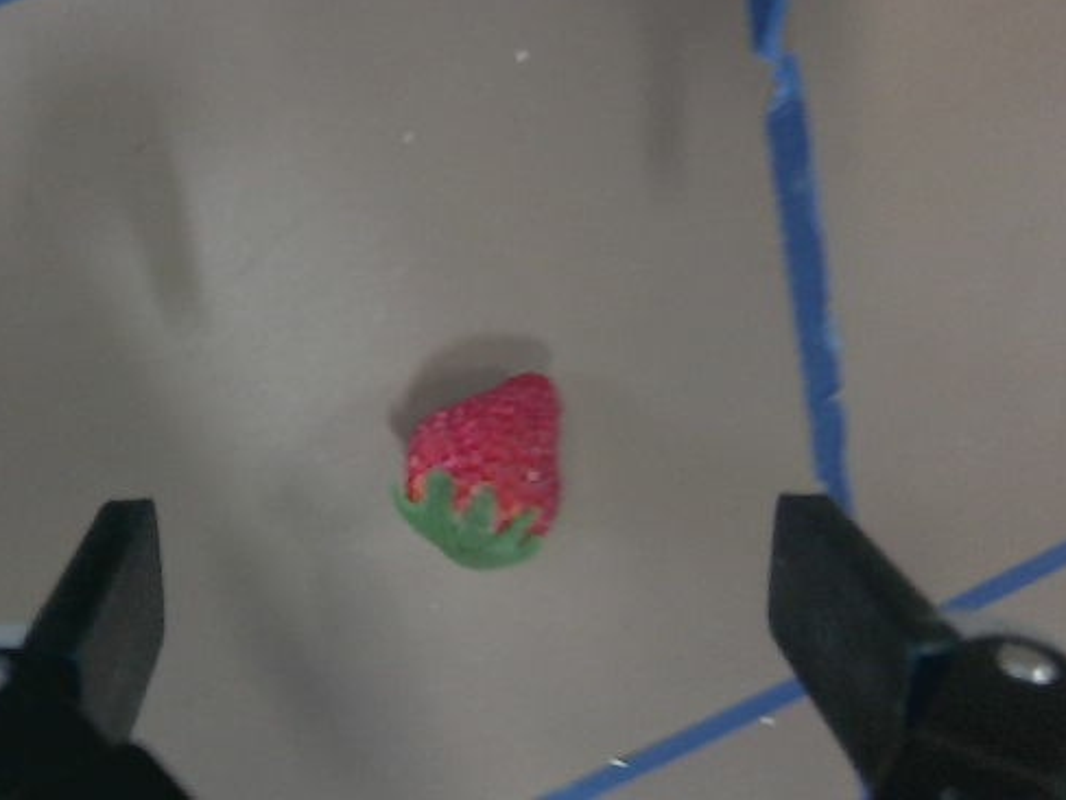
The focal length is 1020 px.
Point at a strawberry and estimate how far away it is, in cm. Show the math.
Position in the image: (477, 495)
Endpoints: (475, 567), (479, 394)
Apparent span = sqrt((479 - 475)^2 + (567 - 394)^2) = 173 px
Physical span ≈ 3.5 cm
Depth = focal length * physical span / apparent span = 1020 * 3.5 / 173 = 20.6 cm
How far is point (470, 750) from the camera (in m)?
0.253
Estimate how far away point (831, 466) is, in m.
0.249
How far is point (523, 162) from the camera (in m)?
0.194
